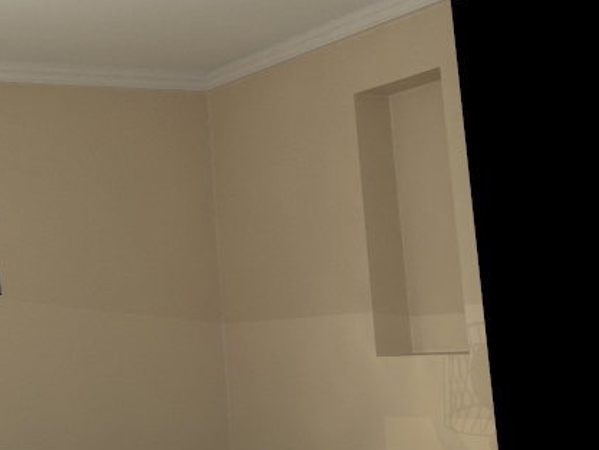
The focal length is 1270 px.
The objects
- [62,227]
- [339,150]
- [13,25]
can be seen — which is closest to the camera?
[13,25]

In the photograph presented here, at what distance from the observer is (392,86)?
6.48 meters

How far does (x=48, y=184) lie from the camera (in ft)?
23.7

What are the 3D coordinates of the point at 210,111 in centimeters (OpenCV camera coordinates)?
(-55, -70, 785)

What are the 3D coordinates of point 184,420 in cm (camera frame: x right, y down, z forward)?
(-67, 112, 756)

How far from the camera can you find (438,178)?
6423 millimetres

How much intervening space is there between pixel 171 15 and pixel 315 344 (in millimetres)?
1937

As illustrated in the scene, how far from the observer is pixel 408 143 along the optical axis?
6.61 meters

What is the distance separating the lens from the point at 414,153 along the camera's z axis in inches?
259

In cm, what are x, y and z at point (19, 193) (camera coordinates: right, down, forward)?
(-157, -18, 711)

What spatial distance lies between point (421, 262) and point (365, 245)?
296mm

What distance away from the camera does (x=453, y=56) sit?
5.95 metres

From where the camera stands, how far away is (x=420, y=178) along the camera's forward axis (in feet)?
21.5

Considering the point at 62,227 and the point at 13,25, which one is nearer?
the point at 13,25

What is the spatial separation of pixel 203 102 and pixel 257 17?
4.58ft

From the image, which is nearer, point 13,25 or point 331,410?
point 13,25

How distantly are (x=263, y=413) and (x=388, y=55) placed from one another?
2270 millimetres

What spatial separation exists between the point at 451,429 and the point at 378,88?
171 cm

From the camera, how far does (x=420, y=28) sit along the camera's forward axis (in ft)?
20.1

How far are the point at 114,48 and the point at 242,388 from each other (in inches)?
83.8

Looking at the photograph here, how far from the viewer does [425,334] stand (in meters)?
6.55

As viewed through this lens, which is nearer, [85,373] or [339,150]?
[339,150]

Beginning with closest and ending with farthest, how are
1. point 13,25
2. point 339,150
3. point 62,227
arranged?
point 13,25, point 339,150, point 62,227
